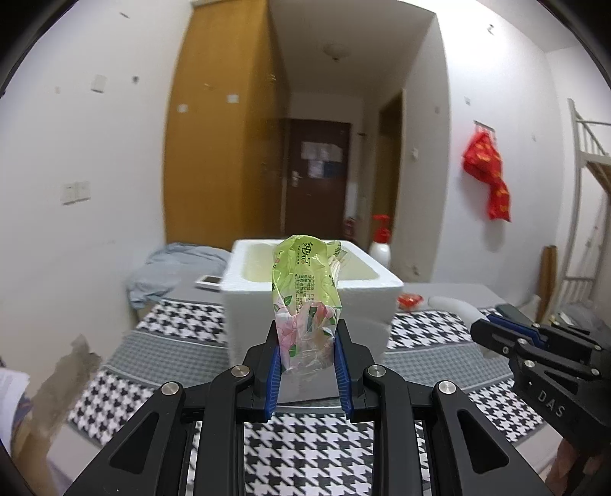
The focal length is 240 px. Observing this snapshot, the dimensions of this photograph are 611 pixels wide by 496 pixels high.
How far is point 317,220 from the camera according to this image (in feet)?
12.803

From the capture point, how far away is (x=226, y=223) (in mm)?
1401

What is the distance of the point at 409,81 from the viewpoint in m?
1.483

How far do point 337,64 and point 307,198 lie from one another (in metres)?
2.208

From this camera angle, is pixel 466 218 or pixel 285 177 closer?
pixel 466 218

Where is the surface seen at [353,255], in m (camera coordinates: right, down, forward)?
(0.063, -0.013, 0.316)

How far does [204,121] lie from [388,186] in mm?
2161

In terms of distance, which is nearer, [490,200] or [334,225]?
[490,200]

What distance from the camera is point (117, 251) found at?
36.47 inches

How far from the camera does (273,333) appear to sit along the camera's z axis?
0.106 meters

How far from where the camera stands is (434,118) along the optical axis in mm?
1243

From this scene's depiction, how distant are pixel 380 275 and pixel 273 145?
245.7cm

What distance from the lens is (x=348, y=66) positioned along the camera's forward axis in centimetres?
208.8

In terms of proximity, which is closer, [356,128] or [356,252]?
[356,252]

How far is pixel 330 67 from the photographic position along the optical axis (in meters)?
2.181

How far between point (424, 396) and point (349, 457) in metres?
0.194

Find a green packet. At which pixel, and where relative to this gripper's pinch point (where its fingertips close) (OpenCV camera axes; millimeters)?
(306, 290), offset (0, -23, -16)

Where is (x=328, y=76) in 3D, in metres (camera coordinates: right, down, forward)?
(0.294, -2.627, 2.473)
